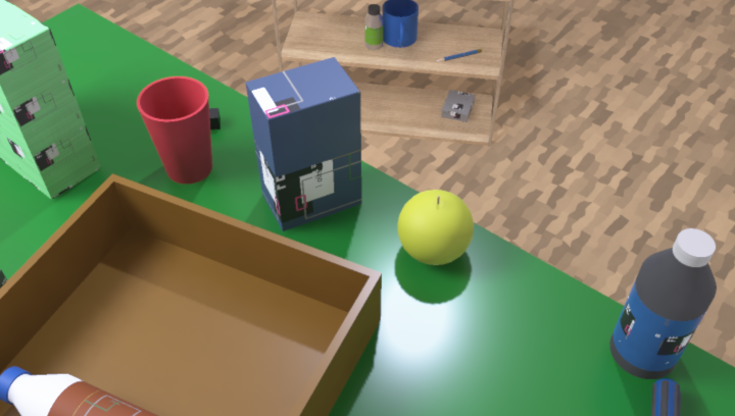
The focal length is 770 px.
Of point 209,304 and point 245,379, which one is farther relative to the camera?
point 209,304

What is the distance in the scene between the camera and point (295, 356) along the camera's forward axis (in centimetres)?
72.9

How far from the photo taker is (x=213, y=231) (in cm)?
76.8

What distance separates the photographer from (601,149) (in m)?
1.990

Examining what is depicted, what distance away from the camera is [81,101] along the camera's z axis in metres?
0.984

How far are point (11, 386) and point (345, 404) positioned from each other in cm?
28.6

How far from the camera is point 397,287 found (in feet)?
2.581

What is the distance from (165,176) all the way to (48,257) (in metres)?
0.196

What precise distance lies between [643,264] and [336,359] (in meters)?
0.276

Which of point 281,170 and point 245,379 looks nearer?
point 245,379

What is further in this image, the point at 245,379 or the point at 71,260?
the point at 71,260

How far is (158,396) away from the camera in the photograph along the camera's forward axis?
27.61 inches

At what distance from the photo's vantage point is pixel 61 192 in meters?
0.874

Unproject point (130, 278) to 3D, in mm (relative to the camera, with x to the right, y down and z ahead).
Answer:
(-241, 72, 791)

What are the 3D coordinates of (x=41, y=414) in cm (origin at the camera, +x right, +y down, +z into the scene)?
(-26.7, 16.9, 63.8)

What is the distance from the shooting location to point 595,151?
198.5 centimetres

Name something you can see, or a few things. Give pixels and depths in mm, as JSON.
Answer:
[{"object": "cup", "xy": [180, 135], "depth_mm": 820}, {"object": "bottle", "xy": [665, 306], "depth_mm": 635}]

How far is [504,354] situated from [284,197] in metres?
0.272
